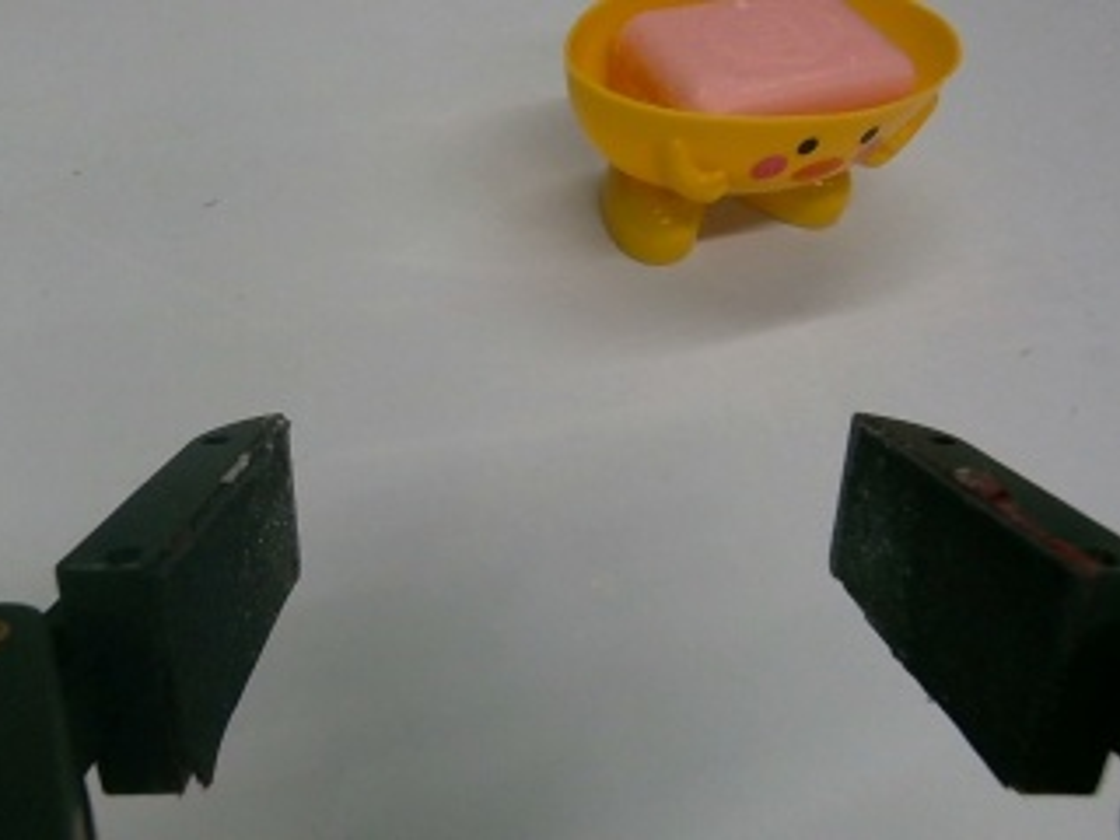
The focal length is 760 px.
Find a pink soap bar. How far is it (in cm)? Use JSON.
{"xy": [733, 57], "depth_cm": 21.2}
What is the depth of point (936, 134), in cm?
30.0
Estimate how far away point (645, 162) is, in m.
0.21
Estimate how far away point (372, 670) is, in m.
0.17
